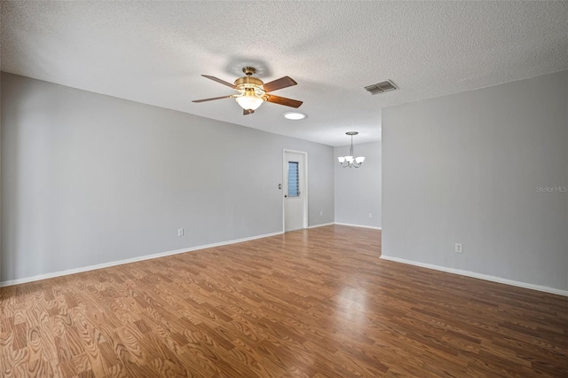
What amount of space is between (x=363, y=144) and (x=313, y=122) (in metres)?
2.87

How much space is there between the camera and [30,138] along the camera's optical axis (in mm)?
3021

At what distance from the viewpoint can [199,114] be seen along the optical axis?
4.47 meters

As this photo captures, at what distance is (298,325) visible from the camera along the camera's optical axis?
206cm

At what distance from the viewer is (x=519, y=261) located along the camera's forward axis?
293cm

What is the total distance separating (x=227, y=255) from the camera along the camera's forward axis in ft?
13.9

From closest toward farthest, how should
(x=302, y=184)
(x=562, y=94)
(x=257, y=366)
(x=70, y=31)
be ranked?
(x=257, y=366)
(x=70, y=31)
(x=562, y=94)
(x=302, y=184)

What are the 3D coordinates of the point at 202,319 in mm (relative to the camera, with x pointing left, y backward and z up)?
(713, -2148, -1150)

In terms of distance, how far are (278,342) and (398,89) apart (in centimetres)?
326

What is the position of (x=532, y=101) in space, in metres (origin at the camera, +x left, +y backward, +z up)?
(-2.93, -2.88, 1.03)

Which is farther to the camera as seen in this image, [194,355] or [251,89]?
[251,89]

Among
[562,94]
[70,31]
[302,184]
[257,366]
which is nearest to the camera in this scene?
[257,366]

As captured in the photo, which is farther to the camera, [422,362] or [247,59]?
[247,59]

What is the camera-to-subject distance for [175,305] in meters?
2.41

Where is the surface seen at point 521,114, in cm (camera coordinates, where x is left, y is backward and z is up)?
(-287, -295, 89)

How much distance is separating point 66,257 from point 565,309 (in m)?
5.67

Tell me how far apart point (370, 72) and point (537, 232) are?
268 cm

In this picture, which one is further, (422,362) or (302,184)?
(302,184)

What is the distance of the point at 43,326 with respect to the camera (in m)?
2.05

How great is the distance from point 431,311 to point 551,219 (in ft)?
6.23

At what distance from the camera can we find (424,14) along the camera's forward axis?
1.86m

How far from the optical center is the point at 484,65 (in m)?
2.60

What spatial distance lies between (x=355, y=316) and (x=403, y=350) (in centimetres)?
50
